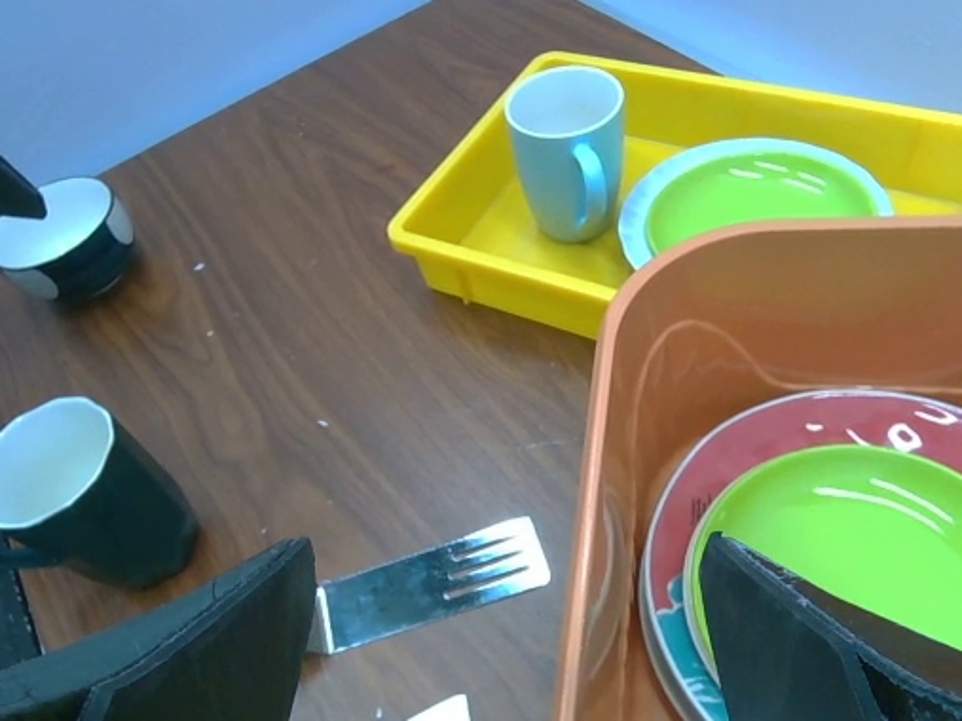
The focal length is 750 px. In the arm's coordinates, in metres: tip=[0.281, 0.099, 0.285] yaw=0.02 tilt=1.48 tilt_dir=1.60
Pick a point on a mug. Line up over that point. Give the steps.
Mug: at (44, 469)
Where the gripper would land: (559, 704)
Offset right in the image: about -0.305 m
Offset up in the image: about 0.173 m
Image right, in the arm's axes = (cos(yaw), sin(yaw)) = (cos(0.02), sin(0.02)) = (1.000, 0.020)
Image up, in the arm's axes = (-sin(yaw), cos(yaw)) = (-0.020, 1.000)
Move = offset right * image right + offset up * image up = -0.305 * (1.000, 0.020) + 0.173 * (-0.020, 1.000) = (-0.308, 0.167) m
Target = tip + move = (0.281, 0.099) + (-0.308, 0.167) = (-0.027, 0.266) m
Length of the move = sqrt((-0.308)^2 + 0.167^2) = 0.350 m
Lined up already (within 0.02 m)? 0.350 >= 0.02, so no
